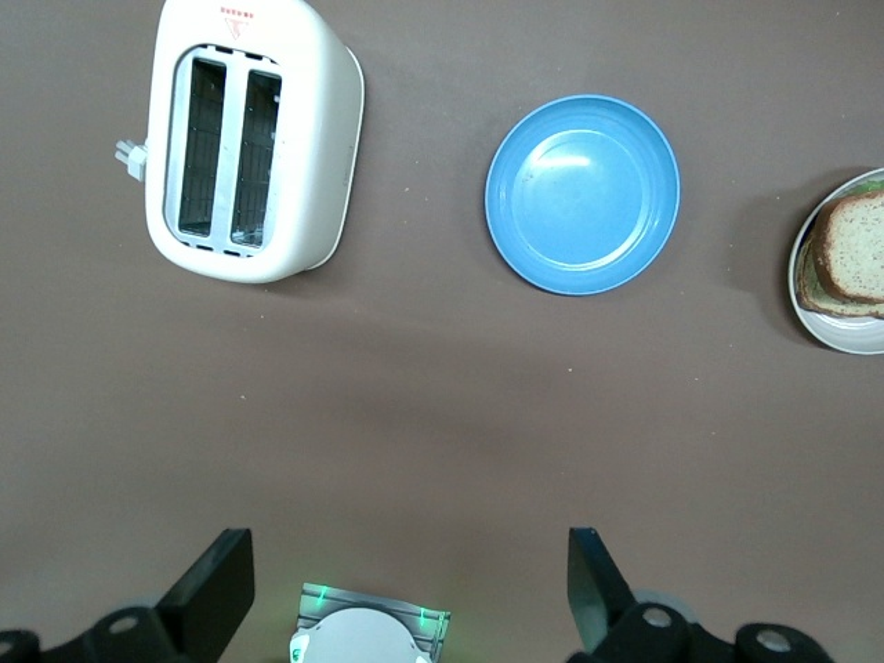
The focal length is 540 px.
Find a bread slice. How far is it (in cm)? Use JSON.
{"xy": [848, 228], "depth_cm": 51.8}
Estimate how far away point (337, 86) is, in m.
0.427
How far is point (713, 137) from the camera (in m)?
0.552
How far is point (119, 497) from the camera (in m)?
0.661
